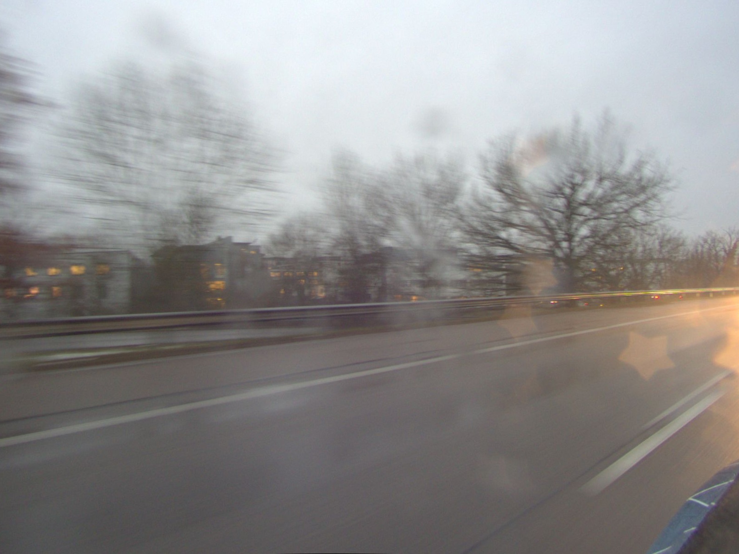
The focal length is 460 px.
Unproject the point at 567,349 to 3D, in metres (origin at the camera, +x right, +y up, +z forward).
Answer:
(4.00, -1.41, 9.66)

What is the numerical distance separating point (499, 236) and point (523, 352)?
22372mm

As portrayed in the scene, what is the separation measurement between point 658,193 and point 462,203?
1199 centimetres

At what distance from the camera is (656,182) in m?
27.6

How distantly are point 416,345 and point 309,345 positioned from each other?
7.53 ft

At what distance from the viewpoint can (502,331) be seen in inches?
498

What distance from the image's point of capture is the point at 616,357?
8.64 m

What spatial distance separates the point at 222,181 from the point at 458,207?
15.3 m

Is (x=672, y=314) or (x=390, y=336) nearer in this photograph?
(x=390, y=336)

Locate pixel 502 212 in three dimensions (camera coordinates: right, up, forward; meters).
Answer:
(8.51, 4.03, 30.26)

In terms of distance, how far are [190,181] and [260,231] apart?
3.05 m

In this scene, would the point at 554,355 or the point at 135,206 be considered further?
the point at 135,206

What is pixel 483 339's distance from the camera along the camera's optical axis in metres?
10.9

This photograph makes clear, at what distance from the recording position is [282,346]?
9519 millimetres

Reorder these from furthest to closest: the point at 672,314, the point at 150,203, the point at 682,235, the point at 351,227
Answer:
the point at 682,235
the point at 351,227
the point at 672,314
the point at 150,203

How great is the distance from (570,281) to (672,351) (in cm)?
2087

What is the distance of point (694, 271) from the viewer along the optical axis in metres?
50.8

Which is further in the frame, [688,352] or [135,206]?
[135,206]

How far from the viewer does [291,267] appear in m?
41.5

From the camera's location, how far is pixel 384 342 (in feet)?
33.6

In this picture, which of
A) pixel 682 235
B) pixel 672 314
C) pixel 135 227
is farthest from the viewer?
pixel 682 235

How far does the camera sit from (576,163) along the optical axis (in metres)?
25.2

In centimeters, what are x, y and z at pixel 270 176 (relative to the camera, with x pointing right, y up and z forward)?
(-318, 310, 1446)
